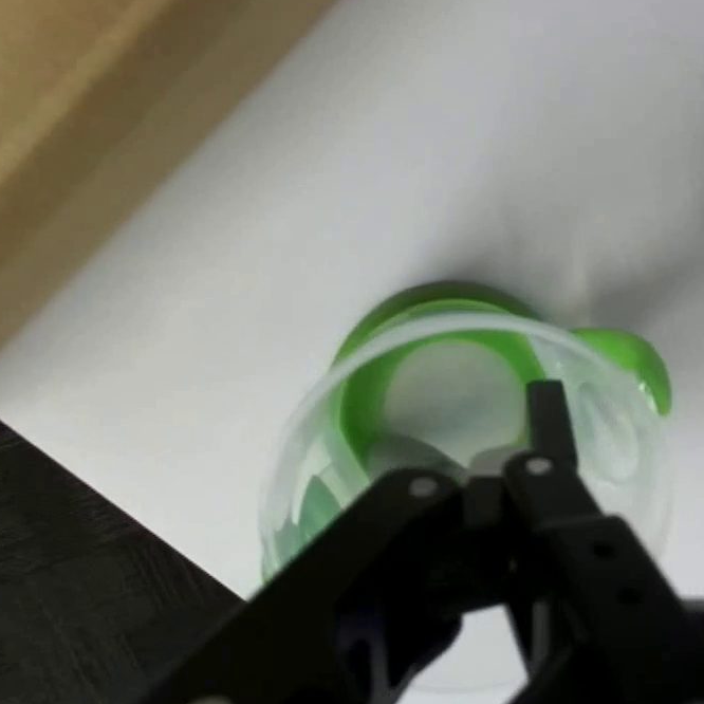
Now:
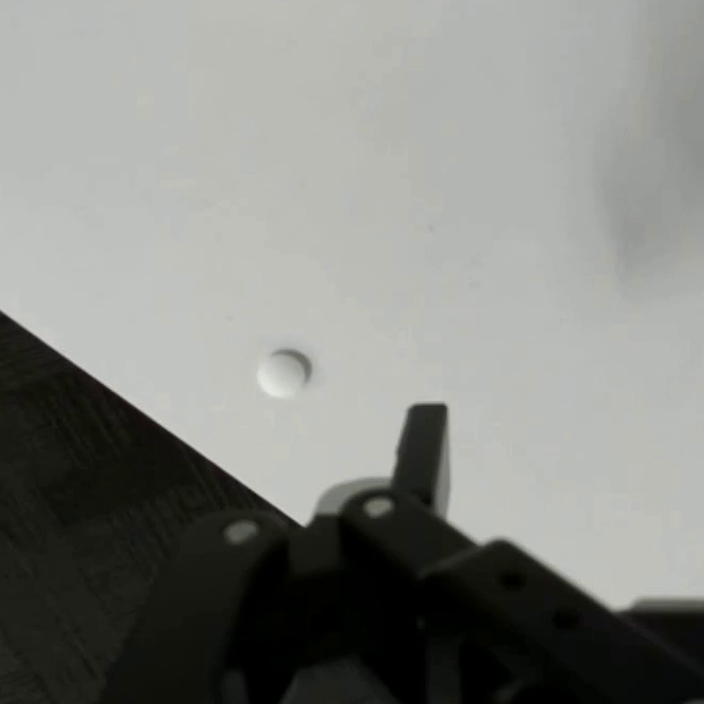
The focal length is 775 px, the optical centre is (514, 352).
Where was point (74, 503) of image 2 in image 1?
[155, 647]
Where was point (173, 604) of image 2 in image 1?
on the gripper
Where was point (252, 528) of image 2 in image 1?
on the gripper
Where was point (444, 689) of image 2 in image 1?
on the gripper
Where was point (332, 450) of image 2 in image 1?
out of view
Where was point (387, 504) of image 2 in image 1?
on the gripper
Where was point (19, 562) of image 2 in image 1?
out of view
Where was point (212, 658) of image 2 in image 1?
on the gripper
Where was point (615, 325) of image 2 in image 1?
out of view
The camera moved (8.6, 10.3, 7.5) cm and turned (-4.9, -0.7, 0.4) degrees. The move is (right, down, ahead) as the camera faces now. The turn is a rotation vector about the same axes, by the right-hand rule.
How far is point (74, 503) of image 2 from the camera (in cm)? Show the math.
Match in image 1: (155, 647)
Lens distortion: small
With the camera's turn undone = (155, 647) rotated by (4.9, 0.7, -0.4) degrees = (178, 574)
Parallax in x = 178 - 74 = 104 px
Pixels from centre = 178 - 514 = -336 px
Depth = (focal length * move right - pixels from centre * move ahead) / parallax = (775 * 8.6 - (-336) * 7.5) / 104 = (6665 - (-2520)) / 104 = 9185 / 104 = 88.3 cm
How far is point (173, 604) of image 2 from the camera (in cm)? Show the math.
Match in image 1: it moves with the camera, so can't triangulate
Depth by eye: about 9.2 cm
